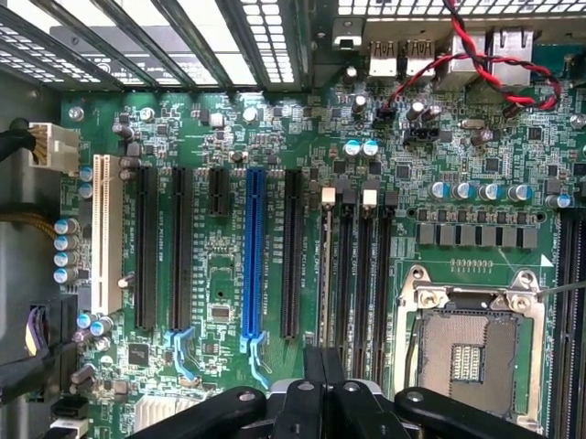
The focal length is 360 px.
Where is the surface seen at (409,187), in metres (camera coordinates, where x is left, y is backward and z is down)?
(-0.063, -0.193, -0.019)

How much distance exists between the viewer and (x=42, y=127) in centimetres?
17.9

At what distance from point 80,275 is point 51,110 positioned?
3.79 inches

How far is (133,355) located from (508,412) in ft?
0.688

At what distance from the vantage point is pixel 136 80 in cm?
19.0

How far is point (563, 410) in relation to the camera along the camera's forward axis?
18.9 centimetres

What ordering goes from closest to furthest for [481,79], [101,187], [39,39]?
[39,39]
[481,79]
[101,187]

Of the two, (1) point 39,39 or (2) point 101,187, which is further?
(2) point 101,187

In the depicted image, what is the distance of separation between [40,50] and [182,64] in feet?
0.193

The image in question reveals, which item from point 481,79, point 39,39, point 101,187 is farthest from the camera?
point 101,187

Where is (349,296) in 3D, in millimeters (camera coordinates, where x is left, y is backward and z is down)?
(-31, -195, 40)

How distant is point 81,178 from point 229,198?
8.3 cm

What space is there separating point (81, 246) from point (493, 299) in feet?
0.757

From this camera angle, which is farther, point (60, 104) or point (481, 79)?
point (60, 104)

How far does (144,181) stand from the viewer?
194mm

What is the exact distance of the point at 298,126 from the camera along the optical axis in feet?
0.644

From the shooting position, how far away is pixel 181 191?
0.192 m

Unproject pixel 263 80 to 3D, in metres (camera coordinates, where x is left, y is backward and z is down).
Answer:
(0.015, -0.180, -0.072)

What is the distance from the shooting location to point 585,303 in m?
0.183

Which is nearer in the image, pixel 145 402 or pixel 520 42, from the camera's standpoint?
pixel 520 42

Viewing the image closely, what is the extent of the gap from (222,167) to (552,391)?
212mm

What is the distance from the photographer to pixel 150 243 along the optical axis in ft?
0.658

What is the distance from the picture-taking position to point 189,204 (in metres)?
0.199
